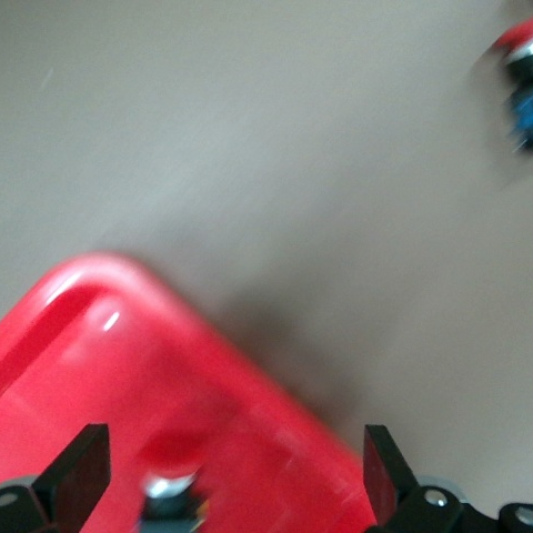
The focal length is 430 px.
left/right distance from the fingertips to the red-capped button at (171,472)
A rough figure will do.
left by 4 centimetres
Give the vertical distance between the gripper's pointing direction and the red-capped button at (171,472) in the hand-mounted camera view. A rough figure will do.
down by 6 centimetres
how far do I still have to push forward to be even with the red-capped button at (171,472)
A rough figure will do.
7 centimetres
